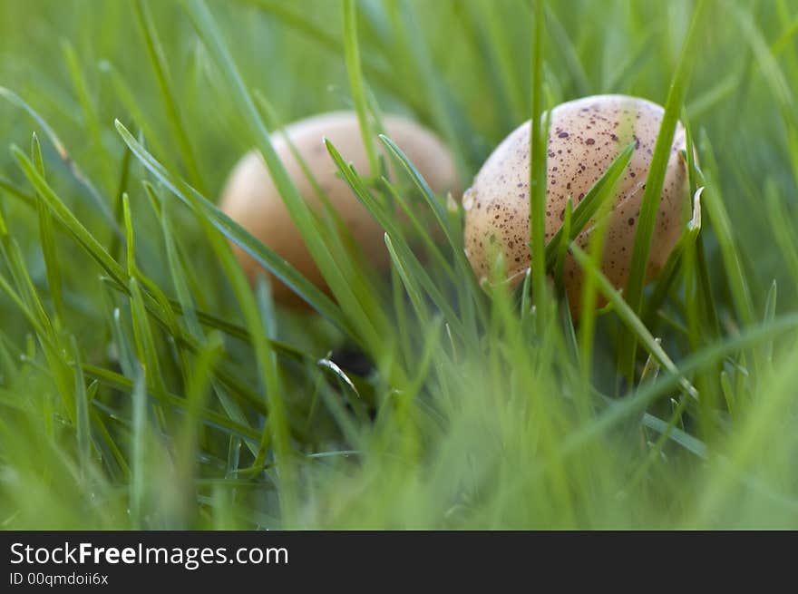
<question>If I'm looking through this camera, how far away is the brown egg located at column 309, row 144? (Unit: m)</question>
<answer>0.285 m</answer>
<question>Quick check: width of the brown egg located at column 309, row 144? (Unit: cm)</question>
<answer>5.0 cm</answer>
